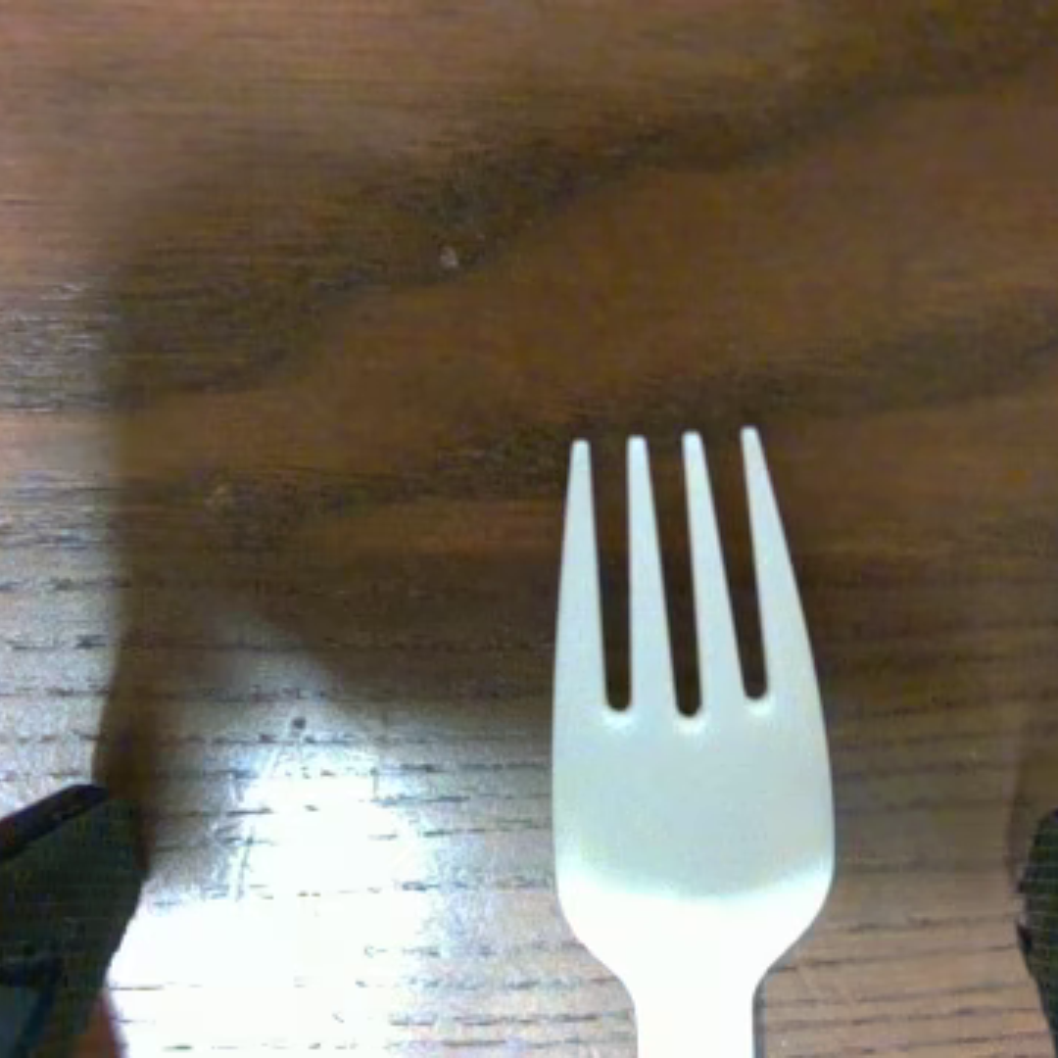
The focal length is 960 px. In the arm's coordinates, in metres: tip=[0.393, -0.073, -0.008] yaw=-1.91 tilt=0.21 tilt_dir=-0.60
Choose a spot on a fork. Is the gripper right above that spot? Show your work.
Fork: pixel (692, 794)
Where the gripper would land: (568, 875)
Error right in the image ≈ 0.011 m
Error up in the image ≈ 0.010 m
Image right, in the arm's axes = (cos(yaw), sin(yaw)) = (cos(-1.91), sin(-1.91)) = (-0.333, -0.943)
Image up, in the arm's axes = (-sin(yaw), cos(yaw)) = (0.943, -0.333)
Move = error right × image right + error up × image up = 0.011 × (-0.333, -0.943) + 0.010 × (0.943, -0.333) = (0.006, -0.014) m
New position = tip + move = (0.393, -0.073) + (0.006, -0.014) = (0.399, -0.087) m
Length of the move = √(0.006² + (-0.014)²) = 0.015 m
Lined up (within 0.02 m)? 0.015 < 0.02, so yes
